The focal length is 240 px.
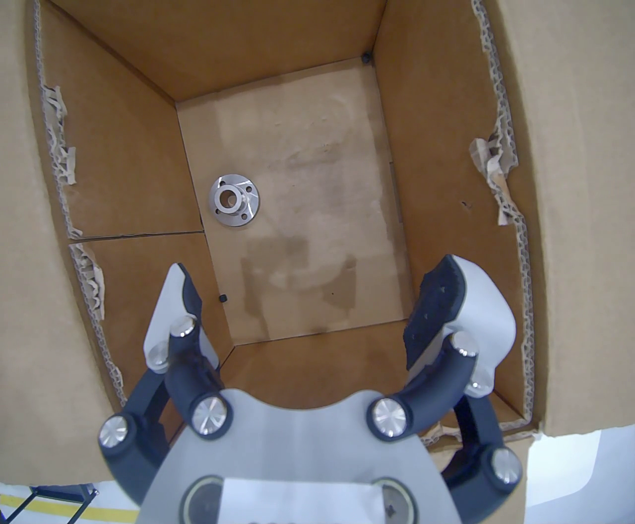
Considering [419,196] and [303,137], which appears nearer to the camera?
[419,196]

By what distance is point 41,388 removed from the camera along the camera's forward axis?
12.5 centimetres

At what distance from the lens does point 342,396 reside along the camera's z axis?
17.7cm

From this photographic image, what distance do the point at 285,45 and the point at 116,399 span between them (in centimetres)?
29.7

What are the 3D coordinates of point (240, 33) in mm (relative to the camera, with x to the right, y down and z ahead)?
(-50, -179, 181)

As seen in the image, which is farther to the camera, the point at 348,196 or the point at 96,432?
the point at 348,196

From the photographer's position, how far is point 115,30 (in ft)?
0.494

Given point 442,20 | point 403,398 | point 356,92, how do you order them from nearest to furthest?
point 403,398
point 442,20
point 356,92

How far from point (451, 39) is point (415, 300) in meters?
0.228

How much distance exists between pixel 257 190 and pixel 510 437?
0.907 ft

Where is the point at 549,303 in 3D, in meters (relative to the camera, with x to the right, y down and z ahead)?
(0.113, 0.022, 0.099)

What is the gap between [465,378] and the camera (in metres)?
0.063

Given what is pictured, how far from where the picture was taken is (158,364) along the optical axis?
0.079 meters

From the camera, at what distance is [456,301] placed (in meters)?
0.075

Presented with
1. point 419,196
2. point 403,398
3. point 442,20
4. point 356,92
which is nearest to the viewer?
point 403,398

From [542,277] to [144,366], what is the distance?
0.757ft

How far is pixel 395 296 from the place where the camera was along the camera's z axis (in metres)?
0.265

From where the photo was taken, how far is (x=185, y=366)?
7.2 centimetres

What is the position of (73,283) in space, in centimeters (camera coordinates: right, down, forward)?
(-12.4, 1.5, 12.5)

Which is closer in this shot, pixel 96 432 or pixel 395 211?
pixel 96 432

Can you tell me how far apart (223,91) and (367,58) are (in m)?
0.154

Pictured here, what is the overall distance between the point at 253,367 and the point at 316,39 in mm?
314

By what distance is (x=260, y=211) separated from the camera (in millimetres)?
264
